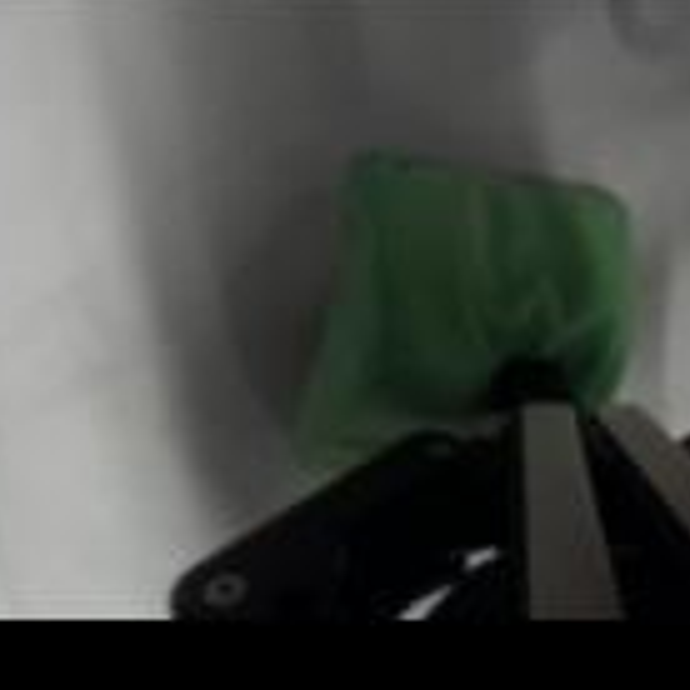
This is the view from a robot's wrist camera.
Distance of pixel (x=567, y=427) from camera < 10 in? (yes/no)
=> Yes
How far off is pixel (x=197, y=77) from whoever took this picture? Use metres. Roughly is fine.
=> 0.16 m
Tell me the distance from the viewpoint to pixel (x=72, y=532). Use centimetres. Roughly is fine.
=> 19 cm
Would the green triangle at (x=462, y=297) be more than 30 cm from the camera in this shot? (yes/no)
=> No
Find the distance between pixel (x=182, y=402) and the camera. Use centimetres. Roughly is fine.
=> 19 cm
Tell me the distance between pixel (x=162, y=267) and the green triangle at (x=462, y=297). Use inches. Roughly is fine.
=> 3 in
